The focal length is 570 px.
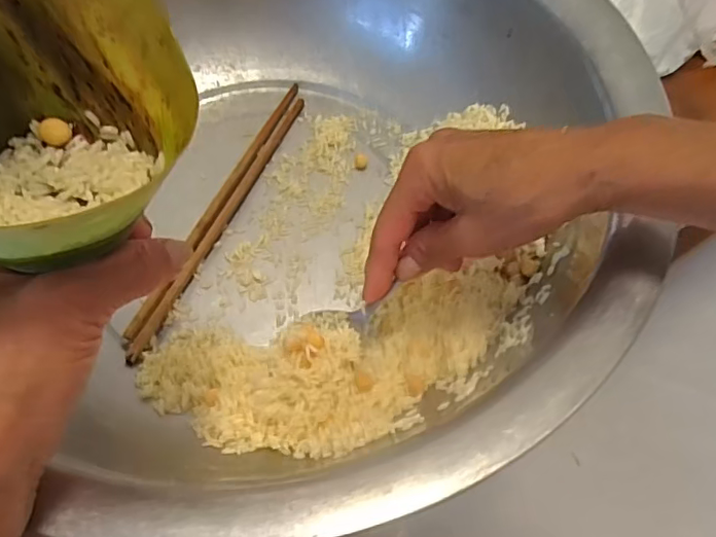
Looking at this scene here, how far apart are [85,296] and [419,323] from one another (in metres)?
0.199

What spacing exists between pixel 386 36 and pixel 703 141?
0.274 m

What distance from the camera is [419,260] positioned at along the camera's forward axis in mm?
289

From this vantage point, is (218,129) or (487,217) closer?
(487,217)

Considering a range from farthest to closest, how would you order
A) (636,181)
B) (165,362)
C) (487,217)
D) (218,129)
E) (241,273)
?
(218,129)
(241,273)
(165,362)
(487,217)
(636,181)

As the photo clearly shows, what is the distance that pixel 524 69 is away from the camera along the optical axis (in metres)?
0.371

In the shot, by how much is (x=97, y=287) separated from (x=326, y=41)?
1.088 feet

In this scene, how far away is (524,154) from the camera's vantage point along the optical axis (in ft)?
0.783

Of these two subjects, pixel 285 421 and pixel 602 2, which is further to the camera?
pixel 602 2

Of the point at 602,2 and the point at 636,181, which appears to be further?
the point at 602,2

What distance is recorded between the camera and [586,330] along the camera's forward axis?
0.811ft

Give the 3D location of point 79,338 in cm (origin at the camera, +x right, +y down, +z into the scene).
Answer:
(-8.4, 2.1, 17.0)

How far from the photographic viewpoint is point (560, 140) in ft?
0.779

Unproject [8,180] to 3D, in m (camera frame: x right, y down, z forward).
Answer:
(-0.108, -0.027, 0.172)

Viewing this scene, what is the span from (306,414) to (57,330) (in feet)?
0.481

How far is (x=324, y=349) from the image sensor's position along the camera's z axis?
0.291 metres

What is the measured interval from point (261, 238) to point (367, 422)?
165 mm

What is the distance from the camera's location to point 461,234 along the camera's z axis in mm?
256

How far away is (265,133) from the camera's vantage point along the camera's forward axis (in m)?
0.429

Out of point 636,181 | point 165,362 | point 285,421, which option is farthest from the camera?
point 165,362

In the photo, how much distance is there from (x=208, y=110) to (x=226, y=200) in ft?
0.296

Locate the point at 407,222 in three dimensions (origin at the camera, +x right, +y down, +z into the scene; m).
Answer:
(0.024, -0.022, 0.276)

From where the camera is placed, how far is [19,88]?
181 mm
